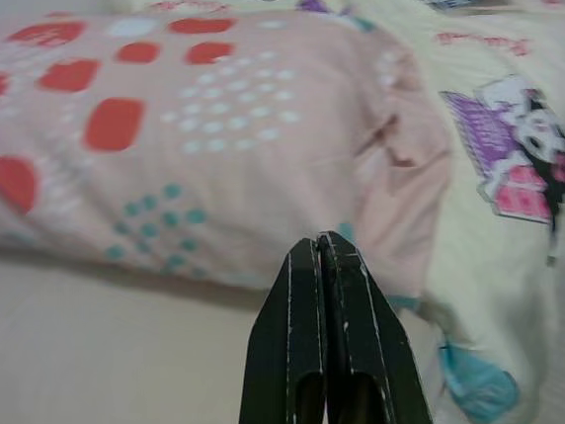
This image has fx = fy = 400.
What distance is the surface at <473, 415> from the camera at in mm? In camera coordinates, the surface at <473, 415> has a depth of 421 millimetres.
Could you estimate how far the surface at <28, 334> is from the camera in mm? From the viewpoint of this photo, the surface at <28, 334> is 409 millimetres away.
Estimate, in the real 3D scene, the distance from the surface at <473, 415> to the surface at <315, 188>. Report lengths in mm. The surface at <473, 415> and the surface at <315, 188> are 301 millimetres apart.
